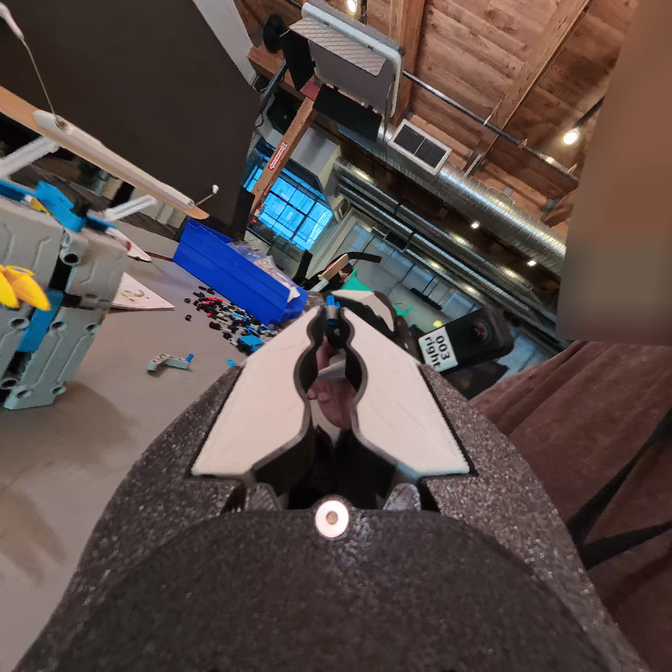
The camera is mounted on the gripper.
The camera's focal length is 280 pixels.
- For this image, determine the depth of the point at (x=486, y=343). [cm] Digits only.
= 24.0
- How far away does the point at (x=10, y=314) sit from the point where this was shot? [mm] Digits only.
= 138
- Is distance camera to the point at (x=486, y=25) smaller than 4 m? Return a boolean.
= True
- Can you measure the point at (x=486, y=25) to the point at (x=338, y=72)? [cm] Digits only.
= 292.8
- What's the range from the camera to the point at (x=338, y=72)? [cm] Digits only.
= 78.6
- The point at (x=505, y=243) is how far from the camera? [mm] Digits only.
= 4866
